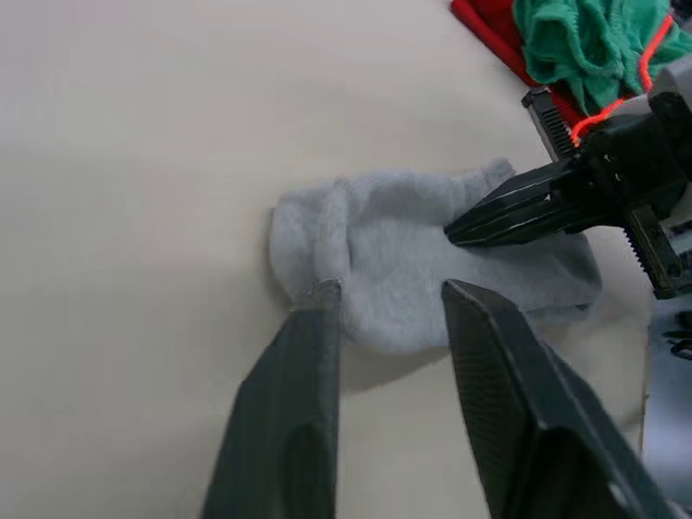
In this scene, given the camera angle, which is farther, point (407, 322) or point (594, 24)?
point (594, 24)

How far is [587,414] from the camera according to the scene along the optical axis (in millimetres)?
59

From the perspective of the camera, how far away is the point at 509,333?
0.230 feet

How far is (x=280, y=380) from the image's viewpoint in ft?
0.211

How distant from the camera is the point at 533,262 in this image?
0.203 meters

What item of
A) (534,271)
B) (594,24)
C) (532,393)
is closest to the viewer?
(532,393)

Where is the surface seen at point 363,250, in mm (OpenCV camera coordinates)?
(6, -4, 151)

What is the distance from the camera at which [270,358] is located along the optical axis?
0.068 meters

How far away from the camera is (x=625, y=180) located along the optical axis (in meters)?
0.173

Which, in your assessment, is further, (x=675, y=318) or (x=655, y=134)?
(x=675, y=318)

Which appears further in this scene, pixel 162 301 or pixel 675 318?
pixel 675 318

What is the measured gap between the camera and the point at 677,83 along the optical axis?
0.488 feet

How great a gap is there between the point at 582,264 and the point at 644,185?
0.057 metres

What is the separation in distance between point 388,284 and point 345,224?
28 mm

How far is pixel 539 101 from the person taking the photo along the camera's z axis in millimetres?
203

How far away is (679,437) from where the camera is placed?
0.211m

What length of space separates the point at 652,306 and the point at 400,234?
0.207m

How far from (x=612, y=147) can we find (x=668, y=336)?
152mm

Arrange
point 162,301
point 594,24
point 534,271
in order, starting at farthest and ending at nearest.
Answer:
point 594,24
point 534,271
point 162,301

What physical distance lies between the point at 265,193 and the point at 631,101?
168mm

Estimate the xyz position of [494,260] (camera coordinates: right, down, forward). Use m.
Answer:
(0.067, 0.000, 0.190)

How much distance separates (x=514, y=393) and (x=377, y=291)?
8.8 centimetres

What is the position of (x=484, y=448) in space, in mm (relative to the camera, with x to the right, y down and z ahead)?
(23, 31, 71)
